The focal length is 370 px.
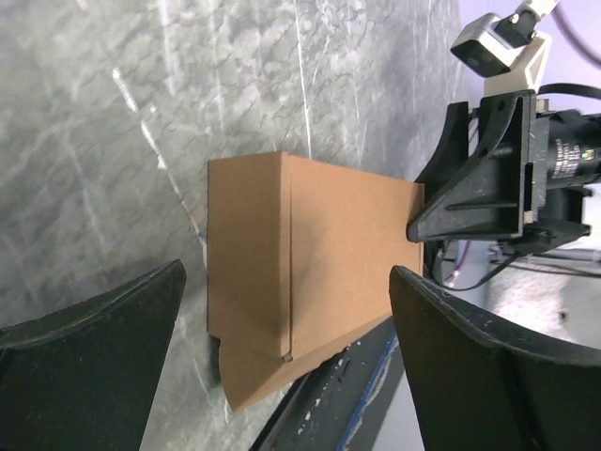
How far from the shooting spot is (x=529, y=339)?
7.6 cm

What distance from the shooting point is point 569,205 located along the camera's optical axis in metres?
0.403

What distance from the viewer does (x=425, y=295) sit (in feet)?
0.352

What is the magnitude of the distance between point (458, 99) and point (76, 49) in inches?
22.44

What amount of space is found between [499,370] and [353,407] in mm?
285

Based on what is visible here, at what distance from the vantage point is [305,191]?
0.175m

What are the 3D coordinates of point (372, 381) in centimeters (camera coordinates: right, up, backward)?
(6.8, -14.4, -34.2)

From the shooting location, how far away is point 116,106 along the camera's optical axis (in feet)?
0.499

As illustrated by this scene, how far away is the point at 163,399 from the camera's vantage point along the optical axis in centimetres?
17.3

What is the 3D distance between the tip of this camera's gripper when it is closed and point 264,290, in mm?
24

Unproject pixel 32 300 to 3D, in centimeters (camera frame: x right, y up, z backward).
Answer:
(-9.6, -2.6, -13.0)

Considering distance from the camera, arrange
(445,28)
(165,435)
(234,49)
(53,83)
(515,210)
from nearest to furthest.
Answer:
1. (53,83)
2. (165,435)
3. (234,49)
4. (515,210)
5. (445,28)

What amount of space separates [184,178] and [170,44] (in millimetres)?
63

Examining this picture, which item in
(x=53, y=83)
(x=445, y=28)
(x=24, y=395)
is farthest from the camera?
(x=445, y=28)

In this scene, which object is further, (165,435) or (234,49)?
(234,49)

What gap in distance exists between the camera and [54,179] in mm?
135

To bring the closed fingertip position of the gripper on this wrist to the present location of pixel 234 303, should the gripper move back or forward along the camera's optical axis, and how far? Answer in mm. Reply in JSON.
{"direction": "forward", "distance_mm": 31}

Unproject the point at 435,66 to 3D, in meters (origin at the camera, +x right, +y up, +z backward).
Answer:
(0.179, 0.212, -0.479)

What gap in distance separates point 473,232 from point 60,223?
26.0 cm

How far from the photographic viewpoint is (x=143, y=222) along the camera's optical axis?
0.163 metres

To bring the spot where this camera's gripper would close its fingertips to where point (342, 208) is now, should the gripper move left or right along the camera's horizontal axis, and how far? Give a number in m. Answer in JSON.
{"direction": "right", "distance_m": 0.029}

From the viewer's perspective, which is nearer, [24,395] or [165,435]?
[24,395]

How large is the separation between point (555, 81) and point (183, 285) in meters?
0.689

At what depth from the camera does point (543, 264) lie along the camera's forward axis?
2.369ft

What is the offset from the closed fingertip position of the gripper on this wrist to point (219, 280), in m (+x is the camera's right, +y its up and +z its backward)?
(-0.035, -0.009, -0.038)

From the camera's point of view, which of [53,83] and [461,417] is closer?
[461,417]

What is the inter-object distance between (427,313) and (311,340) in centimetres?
8.7
